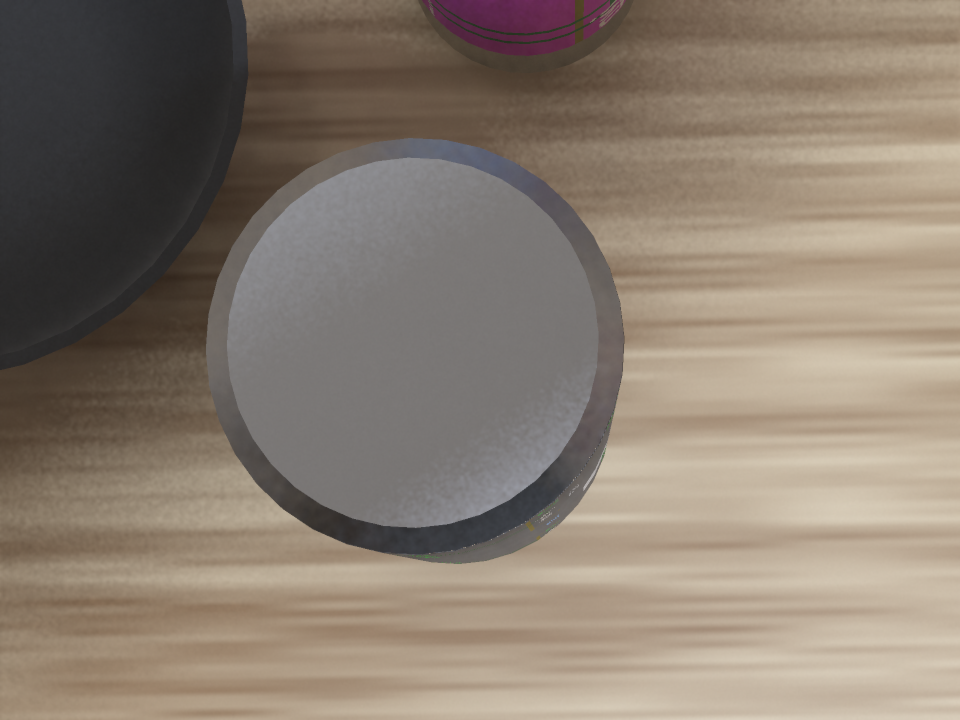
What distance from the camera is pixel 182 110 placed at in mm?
439

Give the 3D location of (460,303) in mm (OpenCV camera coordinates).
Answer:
(-3, -9, 321)

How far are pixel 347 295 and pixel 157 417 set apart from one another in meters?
0.134

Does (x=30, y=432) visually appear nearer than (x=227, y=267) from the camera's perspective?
No

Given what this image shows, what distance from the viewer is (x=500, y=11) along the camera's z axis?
1.319 feet

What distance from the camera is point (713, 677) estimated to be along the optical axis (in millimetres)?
433

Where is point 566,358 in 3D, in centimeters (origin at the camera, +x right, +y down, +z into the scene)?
(1.3, 0.0, 31.9)

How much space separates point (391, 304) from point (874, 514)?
15.5 centimetres

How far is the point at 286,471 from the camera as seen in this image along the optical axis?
31.9cm

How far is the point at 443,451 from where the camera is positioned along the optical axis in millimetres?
318

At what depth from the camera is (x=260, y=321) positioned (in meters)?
0.322

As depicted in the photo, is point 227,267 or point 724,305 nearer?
point 227,267

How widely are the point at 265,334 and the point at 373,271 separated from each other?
19 mm

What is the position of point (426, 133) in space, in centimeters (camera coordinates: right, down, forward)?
(-1.2, -4.9, 44.9)

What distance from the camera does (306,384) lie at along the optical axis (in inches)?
12.62

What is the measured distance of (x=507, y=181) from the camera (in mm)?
323

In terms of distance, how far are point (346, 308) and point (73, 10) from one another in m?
0.162

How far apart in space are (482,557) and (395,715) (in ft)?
0.179

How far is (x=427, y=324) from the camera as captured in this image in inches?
12.62

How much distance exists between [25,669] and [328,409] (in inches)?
5.99
